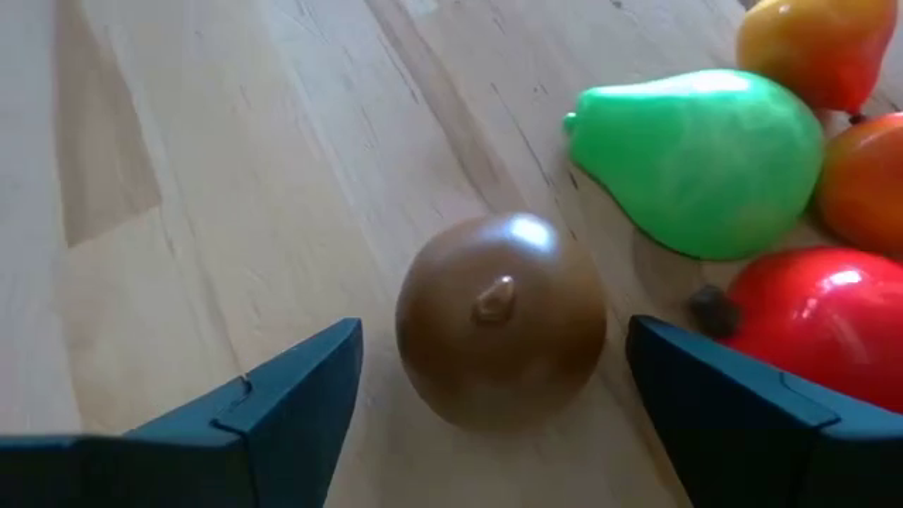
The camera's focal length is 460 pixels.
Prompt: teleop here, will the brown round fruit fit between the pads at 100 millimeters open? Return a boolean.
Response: True

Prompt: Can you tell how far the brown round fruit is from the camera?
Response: 84 millimeters

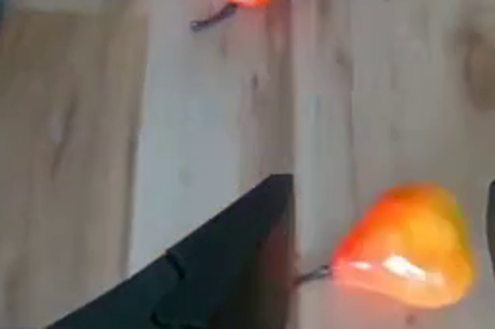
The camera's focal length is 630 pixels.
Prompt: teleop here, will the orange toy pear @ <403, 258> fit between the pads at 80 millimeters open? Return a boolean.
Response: True

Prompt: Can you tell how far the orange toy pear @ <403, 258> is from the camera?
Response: 154 millimeters

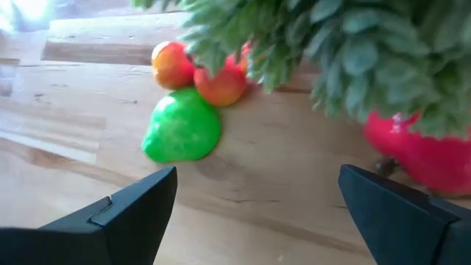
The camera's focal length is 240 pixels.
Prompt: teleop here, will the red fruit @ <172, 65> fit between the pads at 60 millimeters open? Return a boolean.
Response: True

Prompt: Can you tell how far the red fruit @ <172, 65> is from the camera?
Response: 149 millimeters

